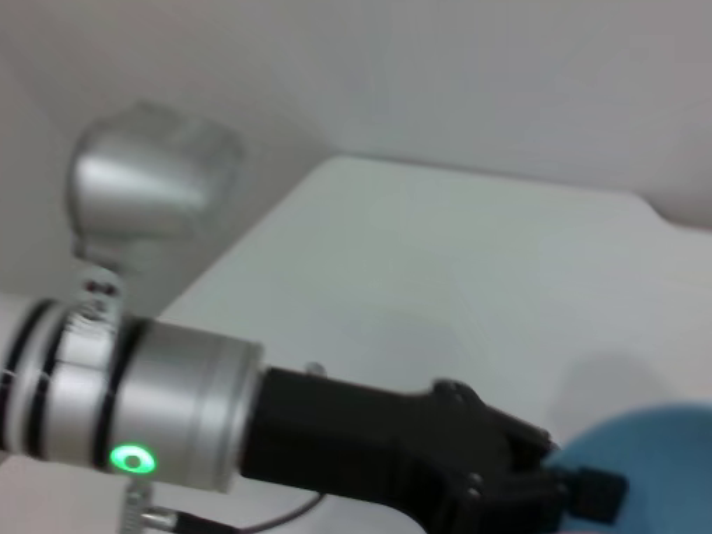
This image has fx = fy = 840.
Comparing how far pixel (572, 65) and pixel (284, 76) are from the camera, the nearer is pixel (572, 65).
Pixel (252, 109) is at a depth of 887 millimeters.
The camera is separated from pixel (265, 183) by 1020 millimeters.
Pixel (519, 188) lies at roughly 657 millimeters from the camera.
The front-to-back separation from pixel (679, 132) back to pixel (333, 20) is 150 millimeters.
